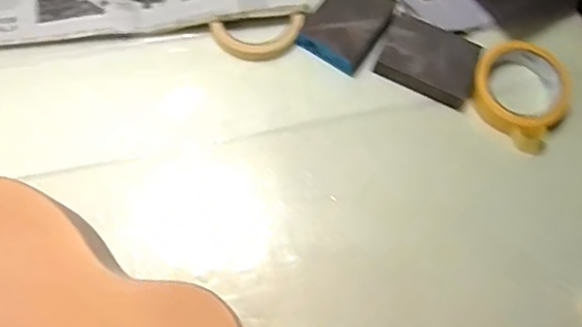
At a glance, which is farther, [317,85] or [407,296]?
[317,85]

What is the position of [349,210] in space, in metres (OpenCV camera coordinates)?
(0.057, 0.046, 0.568)

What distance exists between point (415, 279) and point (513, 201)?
127mm

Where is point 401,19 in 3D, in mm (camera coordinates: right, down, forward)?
(118, -153, 618)

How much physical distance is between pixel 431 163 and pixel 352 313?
0.563 feet

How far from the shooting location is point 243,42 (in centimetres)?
61.7

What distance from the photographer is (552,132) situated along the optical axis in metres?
0.603

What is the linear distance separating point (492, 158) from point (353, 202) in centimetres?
15.1

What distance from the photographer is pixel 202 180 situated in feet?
1.875

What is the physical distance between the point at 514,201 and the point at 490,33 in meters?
0.189

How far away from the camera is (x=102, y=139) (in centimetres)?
59.8

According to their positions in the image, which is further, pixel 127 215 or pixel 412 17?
pixel 412 17

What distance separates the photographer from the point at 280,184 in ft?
1.888

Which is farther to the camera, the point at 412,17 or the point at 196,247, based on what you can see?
the point at 412,17

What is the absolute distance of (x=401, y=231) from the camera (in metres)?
0.565

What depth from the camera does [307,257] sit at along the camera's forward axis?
1.794ft

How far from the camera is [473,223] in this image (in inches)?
22.38

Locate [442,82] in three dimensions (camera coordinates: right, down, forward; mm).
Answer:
(157, -84, 604)

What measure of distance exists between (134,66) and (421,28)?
0.305 m

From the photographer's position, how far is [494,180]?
58.4 centimetres

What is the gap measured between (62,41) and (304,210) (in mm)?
314
